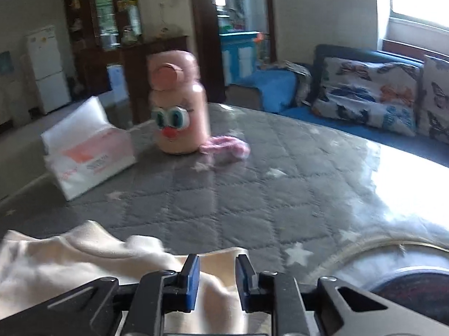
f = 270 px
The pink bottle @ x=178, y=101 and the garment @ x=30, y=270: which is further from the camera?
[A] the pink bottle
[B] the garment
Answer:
A
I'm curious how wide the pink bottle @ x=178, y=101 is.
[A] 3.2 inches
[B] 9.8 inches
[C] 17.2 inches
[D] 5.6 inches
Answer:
A
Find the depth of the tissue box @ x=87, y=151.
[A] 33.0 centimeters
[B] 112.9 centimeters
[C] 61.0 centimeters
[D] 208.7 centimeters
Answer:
A
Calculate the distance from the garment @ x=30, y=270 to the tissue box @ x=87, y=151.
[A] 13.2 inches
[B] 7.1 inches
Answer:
B
